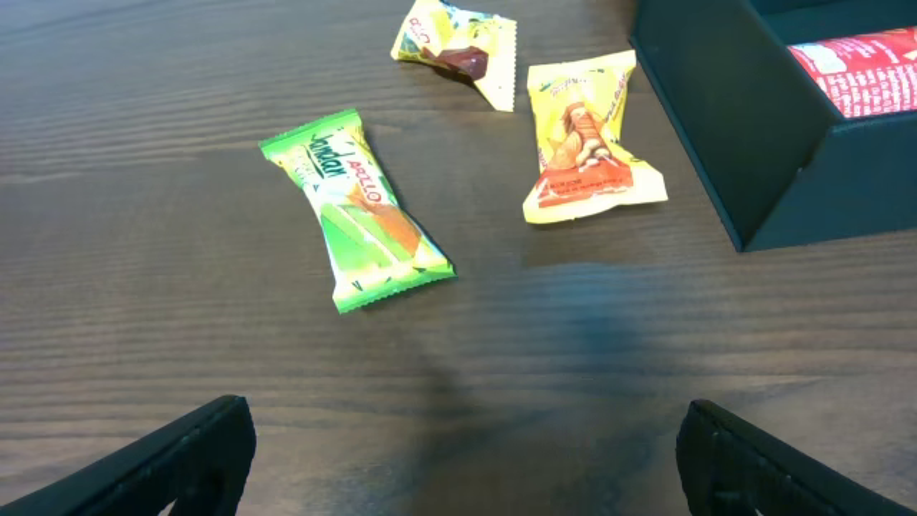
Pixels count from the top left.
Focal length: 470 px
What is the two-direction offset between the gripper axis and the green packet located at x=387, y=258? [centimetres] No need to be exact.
Aligning the claw with the green packet located at x=387, y=258 in gripper coordinates takes 3 centimetres to the left and 2 centimetres down.
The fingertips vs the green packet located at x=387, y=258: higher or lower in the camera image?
The fingertips are lower in the camera image.
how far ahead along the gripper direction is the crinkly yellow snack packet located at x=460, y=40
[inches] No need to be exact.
The crinkly yellow snack packet located at x=460, y=40: 10 inches.
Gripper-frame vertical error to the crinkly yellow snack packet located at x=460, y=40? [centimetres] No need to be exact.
The gripper's vertical error to the crinkly yellow snack packet located at x=460, y=40, expressed in its own frame, is 7 centimetres up.
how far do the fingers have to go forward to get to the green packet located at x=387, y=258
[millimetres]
About 120 millimetres along the axis.
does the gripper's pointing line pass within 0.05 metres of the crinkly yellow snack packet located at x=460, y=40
No.
